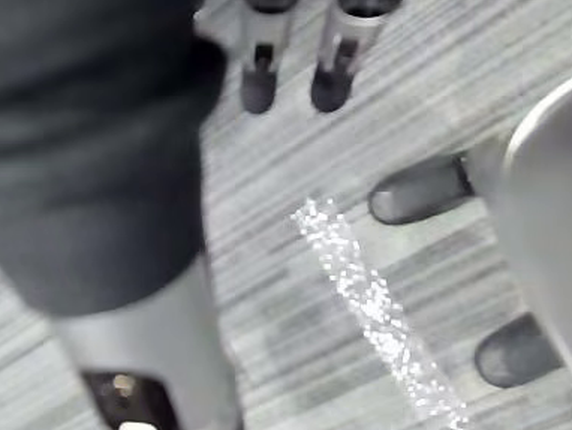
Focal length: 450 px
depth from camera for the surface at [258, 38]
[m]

0.146 m.

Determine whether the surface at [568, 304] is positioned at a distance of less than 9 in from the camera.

Yes.

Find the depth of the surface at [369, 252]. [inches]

23.4 in.

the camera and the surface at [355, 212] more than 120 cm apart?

No.

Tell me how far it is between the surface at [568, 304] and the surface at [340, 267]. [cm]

50.6 cm.

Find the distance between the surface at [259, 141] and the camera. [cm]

60.5 cm.

